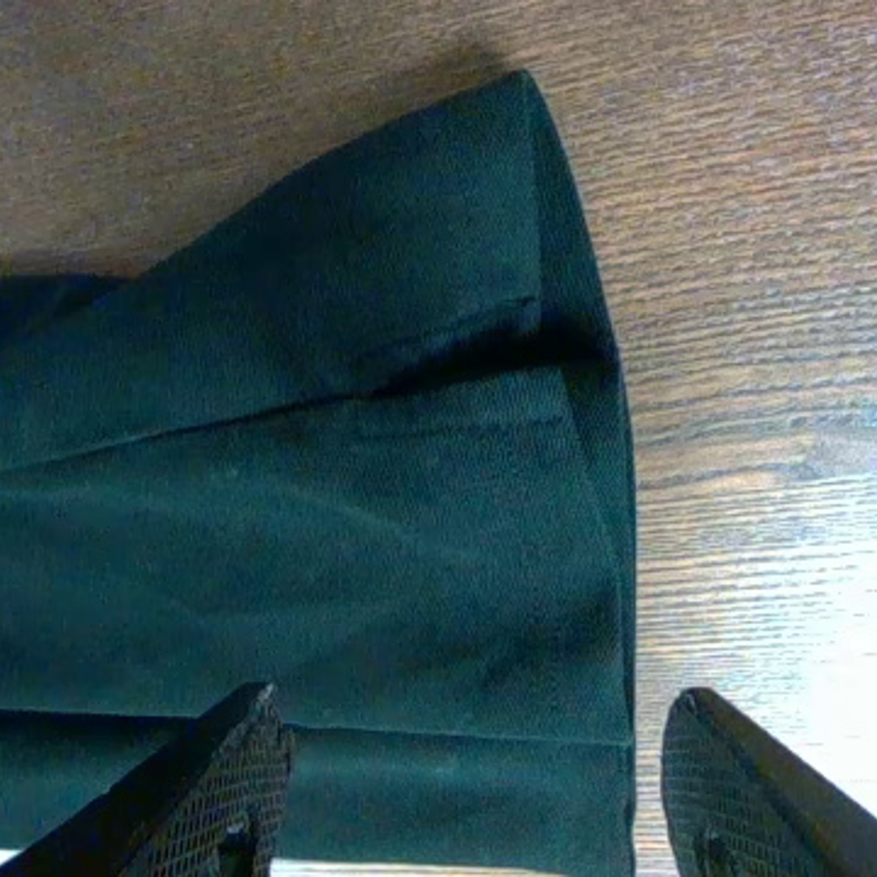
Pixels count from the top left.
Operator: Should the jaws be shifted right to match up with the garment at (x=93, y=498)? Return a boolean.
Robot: false
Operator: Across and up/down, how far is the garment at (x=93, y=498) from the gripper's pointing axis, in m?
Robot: Shift 0.100 m left and 0.029 m down.
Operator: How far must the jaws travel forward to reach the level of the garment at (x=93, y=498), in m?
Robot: Looks like 0.108 m.
